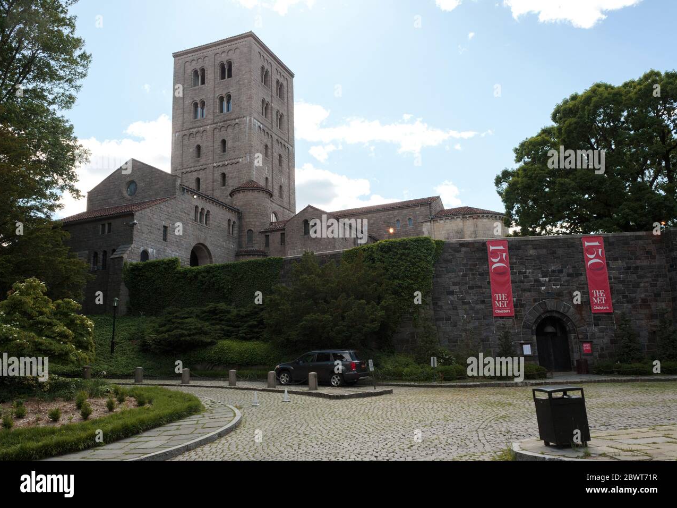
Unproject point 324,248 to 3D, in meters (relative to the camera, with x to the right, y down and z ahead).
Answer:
(-1.21, -0.47, 42.69)

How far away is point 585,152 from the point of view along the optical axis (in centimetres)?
3145

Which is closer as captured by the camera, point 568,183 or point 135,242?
point 568,183

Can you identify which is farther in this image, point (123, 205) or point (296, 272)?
point (123, 205)

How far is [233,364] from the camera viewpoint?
2589cm

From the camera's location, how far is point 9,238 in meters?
25.5

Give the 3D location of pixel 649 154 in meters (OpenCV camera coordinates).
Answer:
(18.40, -5.89, 29.98)

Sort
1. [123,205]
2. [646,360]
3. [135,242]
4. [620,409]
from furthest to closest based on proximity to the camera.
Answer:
[123,205] > [135,242] > [646,360] > [620,409]

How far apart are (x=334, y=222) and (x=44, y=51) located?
24.3 m

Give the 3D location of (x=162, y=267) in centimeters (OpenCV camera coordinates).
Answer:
(-1194, 92, 3435)

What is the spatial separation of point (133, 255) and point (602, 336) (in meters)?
30.5

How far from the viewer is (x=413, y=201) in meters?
49.1

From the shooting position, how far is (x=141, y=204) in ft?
129

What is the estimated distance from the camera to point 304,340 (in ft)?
78.2

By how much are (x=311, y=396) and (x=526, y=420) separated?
8.22 m

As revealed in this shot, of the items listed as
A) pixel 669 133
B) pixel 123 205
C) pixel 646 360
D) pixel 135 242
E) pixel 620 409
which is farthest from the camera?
pixel 123 205

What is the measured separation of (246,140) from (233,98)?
6.13m

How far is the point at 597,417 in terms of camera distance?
1112cm

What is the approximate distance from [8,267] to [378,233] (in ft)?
108

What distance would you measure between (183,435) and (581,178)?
28.7 meters

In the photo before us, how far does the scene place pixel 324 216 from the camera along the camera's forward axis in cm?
4366

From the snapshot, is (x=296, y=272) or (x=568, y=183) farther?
(x=568, y=183)

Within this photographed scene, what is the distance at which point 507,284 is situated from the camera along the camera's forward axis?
2607 cm
